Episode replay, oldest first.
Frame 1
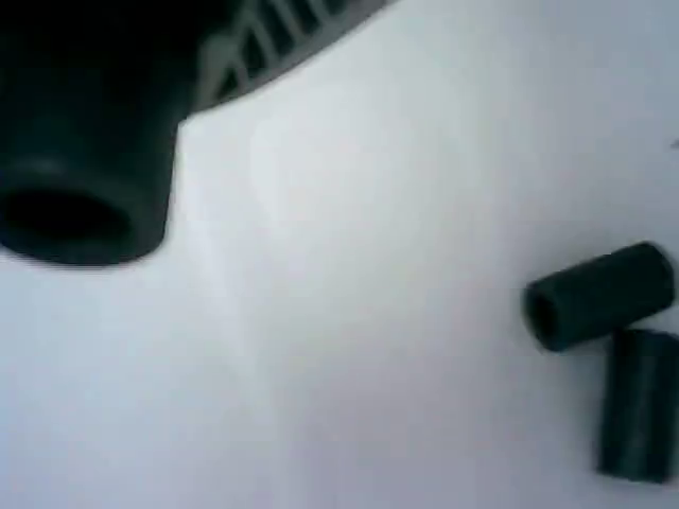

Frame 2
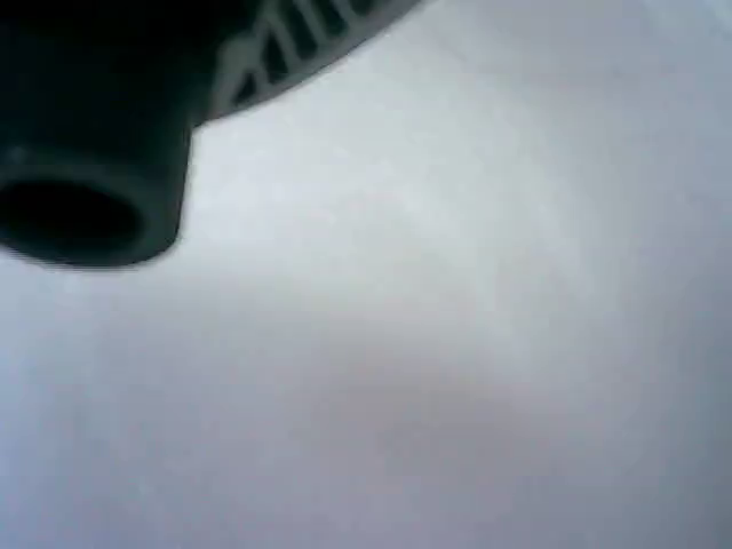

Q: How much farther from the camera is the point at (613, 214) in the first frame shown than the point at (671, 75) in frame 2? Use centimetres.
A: 10.0 cm
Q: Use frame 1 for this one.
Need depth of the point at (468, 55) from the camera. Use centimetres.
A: 22.9 cm
